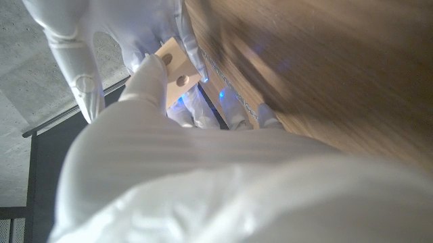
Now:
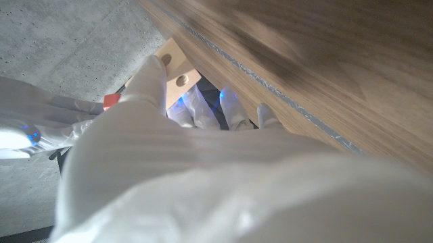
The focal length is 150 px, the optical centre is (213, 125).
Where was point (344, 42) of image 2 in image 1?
[362, 140]
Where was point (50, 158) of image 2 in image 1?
[24, 135]
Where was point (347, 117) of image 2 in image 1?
hidden
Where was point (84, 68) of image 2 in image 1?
hidden
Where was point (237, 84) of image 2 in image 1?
hidden
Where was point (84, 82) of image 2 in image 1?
hidden
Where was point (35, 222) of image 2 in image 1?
out of view
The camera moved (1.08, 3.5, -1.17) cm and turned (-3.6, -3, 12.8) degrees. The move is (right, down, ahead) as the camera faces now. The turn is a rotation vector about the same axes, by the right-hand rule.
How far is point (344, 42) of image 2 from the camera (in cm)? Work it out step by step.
In image 1: (362, 140)
Lens distortion: small, but non-square pixels can throw off triangulation
Depth by eye: about 10.9 cm
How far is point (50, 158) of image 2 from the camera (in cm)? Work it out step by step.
In image 1: (24, 135)
Lens distortion: small
Corrected for the turn = (24, 135) rotated by (3.6, 3, -12.8) degrees = (50, 163)
Disparity in y = 163 - 158 = 5 px, too small to triangulate
Depth by eye: about 81.4 cm
